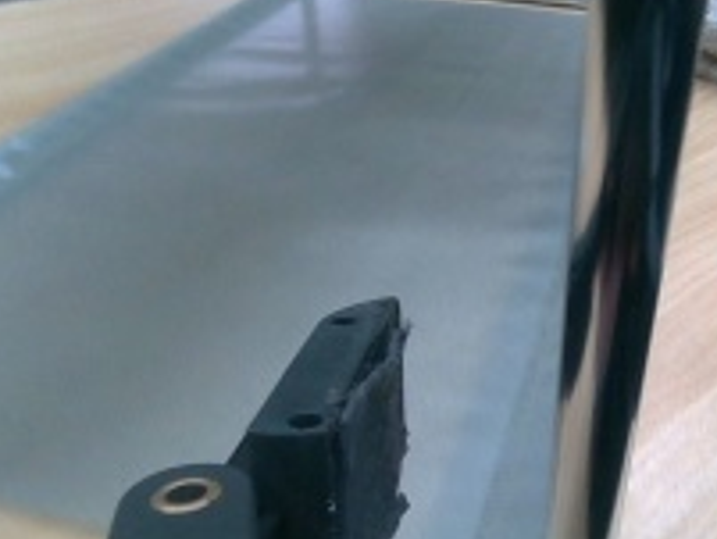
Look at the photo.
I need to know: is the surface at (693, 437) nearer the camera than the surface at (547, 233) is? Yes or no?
Yes.

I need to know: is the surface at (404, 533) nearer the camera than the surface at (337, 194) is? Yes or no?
Yes.

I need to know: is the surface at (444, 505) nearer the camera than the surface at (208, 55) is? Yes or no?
Yes.

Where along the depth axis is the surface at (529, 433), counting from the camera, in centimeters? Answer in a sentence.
Judging by eye, the surface at (529, 433) is 20.7 cm from the camera.

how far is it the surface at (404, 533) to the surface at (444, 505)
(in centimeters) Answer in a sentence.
The distance of the surface at (404, 533) from the surface at (444, 505) is about 1.2 cm.

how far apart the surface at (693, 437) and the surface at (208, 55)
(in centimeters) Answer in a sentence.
The Euclidean distance from the surface at (693, 437) to the surface at (208, 55) measures 34.9 cm.

